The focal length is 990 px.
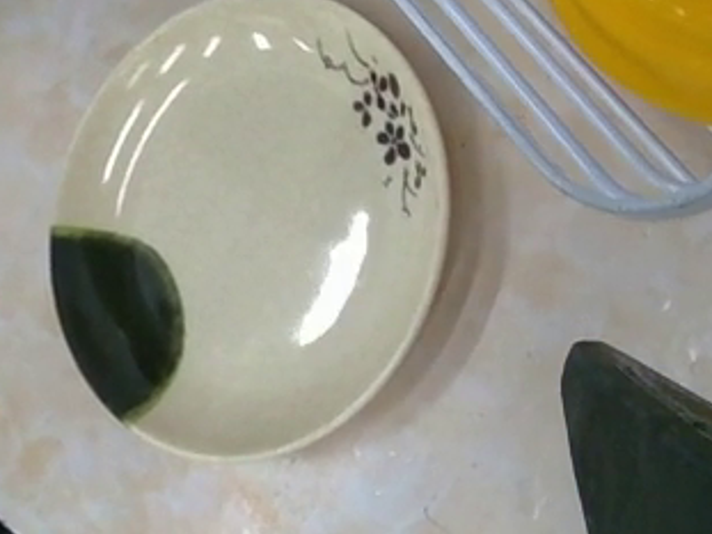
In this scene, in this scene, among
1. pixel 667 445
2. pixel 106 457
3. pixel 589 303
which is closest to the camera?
pixel 667 445

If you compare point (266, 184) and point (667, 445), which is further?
point (266, 184)

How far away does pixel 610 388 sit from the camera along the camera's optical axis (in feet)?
0.431

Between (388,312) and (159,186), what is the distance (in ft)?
0.339

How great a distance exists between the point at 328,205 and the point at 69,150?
12.1 cm

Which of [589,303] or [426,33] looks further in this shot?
[426,33]

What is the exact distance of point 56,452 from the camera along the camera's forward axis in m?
0.359

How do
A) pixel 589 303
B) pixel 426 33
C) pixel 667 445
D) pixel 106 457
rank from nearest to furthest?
pixel 667 445 → pixel 589 303 → pixel 426 33 → pixel 106 457

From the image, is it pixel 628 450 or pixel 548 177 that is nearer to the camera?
pixel 628 450

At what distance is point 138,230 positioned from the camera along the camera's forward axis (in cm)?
34.8

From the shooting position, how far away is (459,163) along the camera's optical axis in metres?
0.297

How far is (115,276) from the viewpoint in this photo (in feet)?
1.125

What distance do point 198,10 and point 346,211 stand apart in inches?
3.46

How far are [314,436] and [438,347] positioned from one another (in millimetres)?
45

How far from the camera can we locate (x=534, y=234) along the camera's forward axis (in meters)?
0.284

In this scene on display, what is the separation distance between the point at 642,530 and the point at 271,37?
23.7 cm

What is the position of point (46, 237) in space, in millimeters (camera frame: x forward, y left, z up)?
(374, 119, 12)

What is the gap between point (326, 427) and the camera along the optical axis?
289mm

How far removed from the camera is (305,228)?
315mm

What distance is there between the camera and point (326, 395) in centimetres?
29.7

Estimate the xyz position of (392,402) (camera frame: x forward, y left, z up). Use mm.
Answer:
(299, -10, -40)

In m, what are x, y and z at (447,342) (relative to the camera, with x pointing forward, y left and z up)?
(0.293, -0.026, -0.022)

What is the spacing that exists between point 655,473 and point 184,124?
0.841 ft
